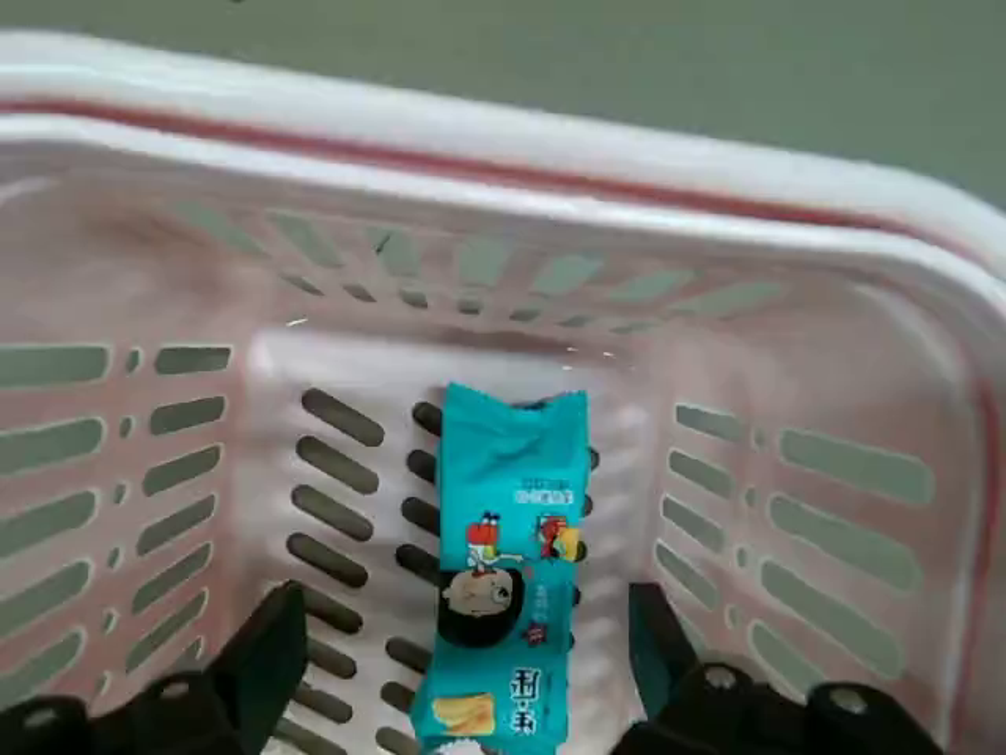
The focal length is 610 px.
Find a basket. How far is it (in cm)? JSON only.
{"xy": [159, 460], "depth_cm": 16.8}
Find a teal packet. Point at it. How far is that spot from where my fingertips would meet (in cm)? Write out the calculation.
Where the fingertips would meet: pixel (471, 593), depth: about 15.6 cm
Teal packet: pixel (511, 463), depth: about 20.1 cm
Forward = object depth - fingertip depth = 20.1 - 15.6 = 4.5 cm
Right of the fingertips: about 1.1 cm
Down from the fingertips: about -2.7 cm
Distance = sqrt(forward^2 + right^2 + down^2) = sqrt(4.5^2 + 1.1^2 + (-2.7)^2) = 5.4 cm
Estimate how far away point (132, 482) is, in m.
0.156
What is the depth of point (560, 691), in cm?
20.4
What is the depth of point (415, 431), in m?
0.228
